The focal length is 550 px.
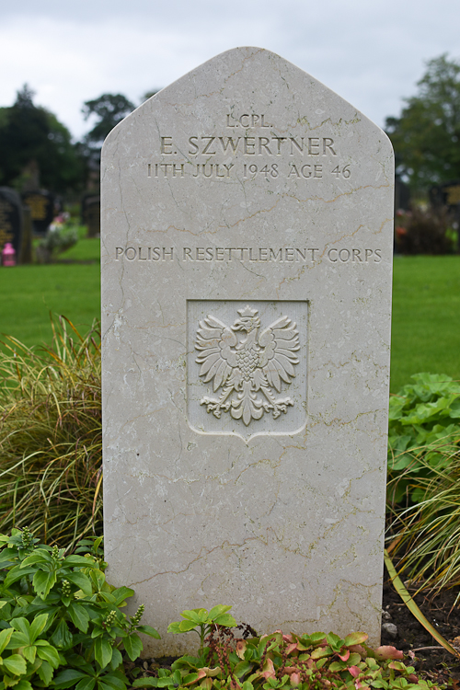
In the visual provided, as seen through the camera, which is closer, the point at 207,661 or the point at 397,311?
the point at 207,661

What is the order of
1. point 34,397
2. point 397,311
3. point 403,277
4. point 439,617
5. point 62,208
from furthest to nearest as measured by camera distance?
point 62,208 > point 403,277 > point 397,311 > point 34,397 > point 439,617

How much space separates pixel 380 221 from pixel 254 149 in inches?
21.9

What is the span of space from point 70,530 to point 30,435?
61cm

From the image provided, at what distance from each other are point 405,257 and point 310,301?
14.0 meters

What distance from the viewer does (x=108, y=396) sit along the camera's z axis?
2223 millimetres

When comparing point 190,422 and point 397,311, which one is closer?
point 190,422

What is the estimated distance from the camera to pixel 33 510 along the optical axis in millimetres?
2846

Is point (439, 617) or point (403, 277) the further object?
point (403, 277)

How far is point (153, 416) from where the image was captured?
7.29 feet

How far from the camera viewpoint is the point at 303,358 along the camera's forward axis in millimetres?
2227

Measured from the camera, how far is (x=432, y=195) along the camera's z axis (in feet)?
70.0

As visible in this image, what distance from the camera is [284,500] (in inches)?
88.8

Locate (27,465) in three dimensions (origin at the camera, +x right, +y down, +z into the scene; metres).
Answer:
(-1.12, 0.66, 3.05)

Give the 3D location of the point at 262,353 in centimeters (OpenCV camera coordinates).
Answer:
(13, 4, 223)

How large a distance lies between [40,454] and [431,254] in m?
15.0

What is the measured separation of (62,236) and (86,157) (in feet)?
151

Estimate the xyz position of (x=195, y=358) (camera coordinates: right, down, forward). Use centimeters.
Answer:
(-14, 5, 222)

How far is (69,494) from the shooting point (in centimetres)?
292

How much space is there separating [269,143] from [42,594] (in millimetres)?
1799

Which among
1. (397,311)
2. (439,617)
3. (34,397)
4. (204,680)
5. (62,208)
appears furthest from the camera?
(62,208)

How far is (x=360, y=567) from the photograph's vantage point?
2291 mm

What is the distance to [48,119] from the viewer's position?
49.3m
